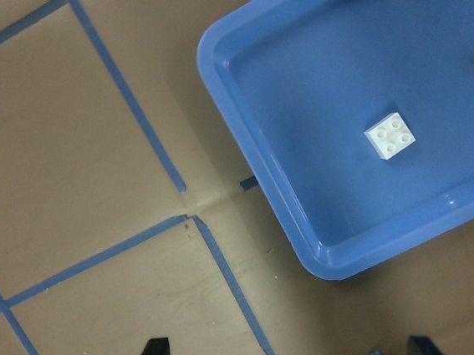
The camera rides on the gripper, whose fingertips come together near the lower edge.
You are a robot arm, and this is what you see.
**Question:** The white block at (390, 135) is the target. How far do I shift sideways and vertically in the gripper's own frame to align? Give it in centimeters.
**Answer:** 10.8 centimeters right and 9.6 centimeters up.

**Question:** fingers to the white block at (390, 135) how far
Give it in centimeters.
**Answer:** Roughly 26.0 centimeters.

